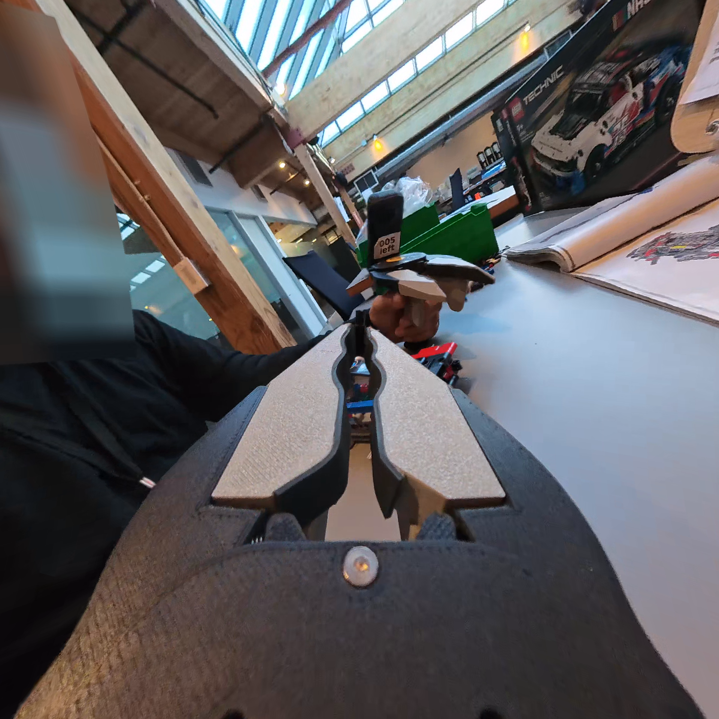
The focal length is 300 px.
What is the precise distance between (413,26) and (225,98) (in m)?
2.799

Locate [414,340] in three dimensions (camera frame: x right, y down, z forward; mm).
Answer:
(76, -26, 415)

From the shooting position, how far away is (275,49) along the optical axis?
15.888ft

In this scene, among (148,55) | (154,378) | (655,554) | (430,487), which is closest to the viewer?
(430,487)

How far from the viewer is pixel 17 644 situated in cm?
20.6

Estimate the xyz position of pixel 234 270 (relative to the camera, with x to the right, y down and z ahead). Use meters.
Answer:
(-0.490, -0.347, 1.181)

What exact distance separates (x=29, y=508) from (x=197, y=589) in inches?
12.08

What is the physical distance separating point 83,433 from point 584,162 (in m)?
0.888

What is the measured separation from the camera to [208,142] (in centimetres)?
446.8

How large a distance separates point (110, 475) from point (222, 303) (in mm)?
983

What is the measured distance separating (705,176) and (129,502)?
67.7 centimetres

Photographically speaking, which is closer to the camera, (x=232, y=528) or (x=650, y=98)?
(x=232, y=528)

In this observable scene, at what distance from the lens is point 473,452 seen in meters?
0.075

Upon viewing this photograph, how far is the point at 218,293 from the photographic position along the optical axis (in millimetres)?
1154

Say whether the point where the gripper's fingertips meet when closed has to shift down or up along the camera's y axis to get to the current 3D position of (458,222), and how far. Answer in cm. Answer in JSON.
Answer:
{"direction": "up", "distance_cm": 27.6}

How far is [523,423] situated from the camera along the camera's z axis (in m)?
0.213

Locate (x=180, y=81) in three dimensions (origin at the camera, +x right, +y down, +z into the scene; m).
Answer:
(-1.988, -3.084, 3.346)

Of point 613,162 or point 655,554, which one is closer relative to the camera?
point 655,554

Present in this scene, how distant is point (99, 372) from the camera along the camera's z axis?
1.101 ft

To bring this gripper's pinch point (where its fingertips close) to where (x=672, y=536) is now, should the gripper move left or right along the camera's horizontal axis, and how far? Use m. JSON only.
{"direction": "right", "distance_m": 0.126}

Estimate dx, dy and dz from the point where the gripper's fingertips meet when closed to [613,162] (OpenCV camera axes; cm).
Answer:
(44.8, -33.4, 38.0)

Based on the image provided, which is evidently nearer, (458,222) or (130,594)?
(130,594)

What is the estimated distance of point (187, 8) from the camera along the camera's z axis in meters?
2.543

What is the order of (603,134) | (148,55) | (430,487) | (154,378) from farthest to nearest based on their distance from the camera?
(148,55) > (603,134) > (154,378) > (430,487)

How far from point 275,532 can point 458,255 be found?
0.709 m

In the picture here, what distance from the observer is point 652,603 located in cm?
10.9

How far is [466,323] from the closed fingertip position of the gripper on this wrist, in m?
0.305
